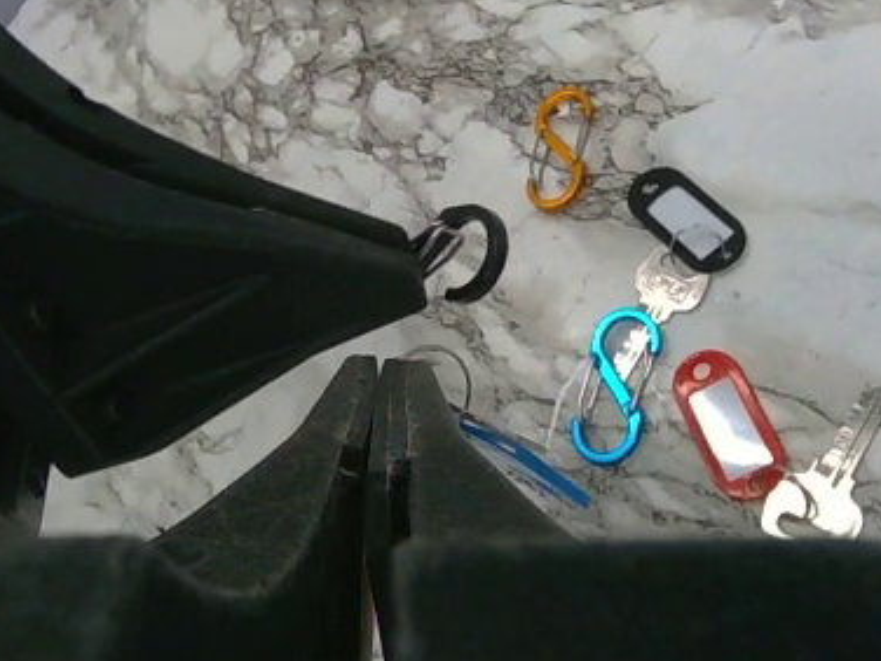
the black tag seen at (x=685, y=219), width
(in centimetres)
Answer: About 2.2 centimetres across.
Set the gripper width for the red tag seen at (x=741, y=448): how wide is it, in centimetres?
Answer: roughly 2.1 centimetres
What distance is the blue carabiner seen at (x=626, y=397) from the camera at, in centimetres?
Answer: Maybe 29.4 centimetres.
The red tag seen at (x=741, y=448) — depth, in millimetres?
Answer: I'd say 271 millimetres.
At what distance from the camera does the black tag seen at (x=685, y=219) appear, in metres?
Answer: Looks like 0.310 metres.
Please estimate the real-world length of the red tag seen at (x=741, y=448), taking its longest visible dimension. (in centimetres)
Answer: About 4.8 centimetres, I think.
